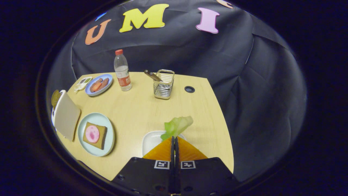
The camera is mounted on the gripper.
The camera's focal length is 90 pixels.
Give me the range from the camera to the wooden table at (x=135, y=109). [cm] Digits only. 31.7
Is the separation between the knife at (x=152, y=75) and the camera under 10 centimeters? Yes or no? no
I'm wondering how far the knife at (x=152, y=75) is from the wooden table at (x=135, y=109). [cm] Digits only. 16.9
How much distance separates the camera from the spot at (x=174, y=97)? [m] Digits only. 0.392
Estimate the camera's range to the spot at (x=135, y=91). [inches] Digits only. 15.3
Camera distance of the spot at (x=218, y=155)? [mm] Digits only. 200
